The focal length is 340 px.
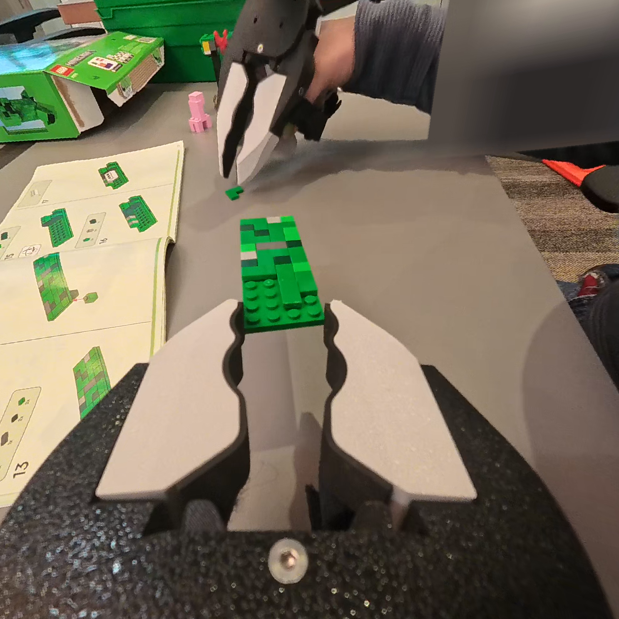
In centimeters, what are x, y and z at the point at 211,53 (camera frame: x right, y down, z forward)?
(-13.0, -32.8, 44.5)

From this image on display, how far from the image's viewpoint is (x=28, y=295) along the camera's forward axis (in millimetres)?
222

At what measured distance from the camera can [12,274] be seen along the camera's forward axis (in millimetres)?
231

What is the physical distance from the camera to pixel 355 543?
50 millimetres

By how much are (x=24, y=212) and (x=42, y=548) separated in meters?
0.393

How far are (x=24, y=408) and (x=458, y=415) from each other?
22.5 cm

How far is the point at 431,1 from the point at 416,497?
109.5 centimetres

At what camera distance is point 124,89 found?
0.444 m

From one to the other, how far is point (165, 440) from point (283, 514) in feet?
0.324

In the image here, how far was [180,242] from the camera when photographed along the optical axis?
11.10 inches

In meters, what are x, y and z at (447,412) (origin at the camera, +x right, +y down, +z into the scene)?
(0.032, 0.025, 0.081)

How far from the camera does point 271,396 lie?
18.2 cm

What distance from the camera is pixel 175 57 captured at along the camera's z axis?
1.865 ft

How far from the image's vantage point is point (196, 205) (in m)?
0.321

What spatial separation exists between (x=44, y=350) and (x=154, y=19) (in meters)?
0.585

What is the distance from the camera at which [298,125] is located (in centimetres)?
31.6

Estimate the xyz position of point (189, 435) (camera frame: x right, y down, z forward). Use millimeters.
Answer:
(-27, 28, 70)
